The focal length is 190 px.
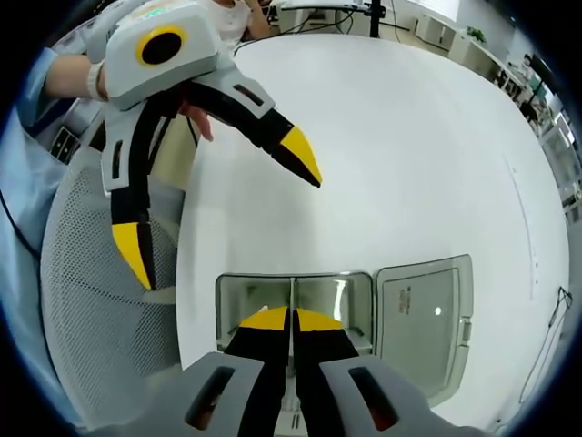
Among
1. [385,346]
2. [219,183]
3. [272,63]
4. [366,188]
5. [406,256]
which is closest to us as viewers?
[385,346]

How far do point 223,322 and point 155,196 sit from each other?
0.165 meters

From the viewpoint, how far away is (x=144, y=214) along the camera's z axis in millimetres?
98

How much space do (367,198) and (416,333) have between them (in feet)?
0.465

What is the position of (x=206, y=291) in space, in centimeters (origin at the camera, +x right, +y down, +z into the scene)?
(-8.8, 7.1, 17.7)

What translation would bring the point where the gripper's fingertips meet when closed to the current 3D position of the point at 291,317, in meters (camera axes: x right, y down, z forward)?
(-0.004, -0.003, -0.016)

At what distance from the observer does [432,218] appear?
173mm

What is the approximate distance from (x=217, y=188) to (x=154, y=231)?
97 millimetres

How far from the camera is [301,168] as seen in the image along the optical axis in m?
0.140

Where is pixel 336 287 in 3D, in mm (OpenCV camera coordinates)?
(40, 58, 166)

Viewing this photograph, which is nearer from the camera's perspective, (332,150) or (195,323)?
(195,323)

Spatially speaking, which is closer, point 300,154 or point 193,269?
point 300,154

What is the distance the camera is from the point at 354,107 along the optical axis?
0.230 metres

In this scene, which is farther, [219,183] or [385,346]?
[219,183]

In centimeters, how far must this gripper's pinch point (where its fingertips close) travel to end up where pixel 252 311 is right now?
6.3

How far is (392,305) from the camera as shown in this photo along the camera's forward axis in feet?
0.424

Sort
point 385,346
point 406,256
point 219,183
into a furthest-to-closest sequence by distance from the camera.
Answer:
point 219,183, point 406,256, point 385,346

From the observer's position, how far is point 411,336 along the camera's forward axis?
120 mm

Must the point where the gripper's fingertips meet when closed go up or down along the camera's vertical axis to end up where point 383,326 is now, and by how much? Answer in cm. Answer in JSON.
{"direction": "down", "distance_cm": 2.0}

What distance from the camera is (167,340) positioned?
0.622 feet

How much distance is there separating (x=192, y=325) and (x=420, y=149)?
1.141 feet

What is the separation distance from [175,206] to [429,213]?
0.301 m

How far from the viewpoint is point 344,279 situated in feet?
0.549

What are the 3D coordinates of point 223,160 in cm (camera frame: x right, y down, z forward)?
(-8.7, -7.9, 22.4)

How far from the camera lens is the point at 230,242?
0.624 ft

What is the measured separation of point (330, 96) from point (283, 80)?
95mm

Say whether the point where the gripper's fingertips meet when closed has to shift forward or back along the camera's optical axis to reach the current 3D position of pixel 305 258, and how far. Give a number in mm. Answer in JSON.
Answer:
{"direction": "forward", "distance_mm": 52}
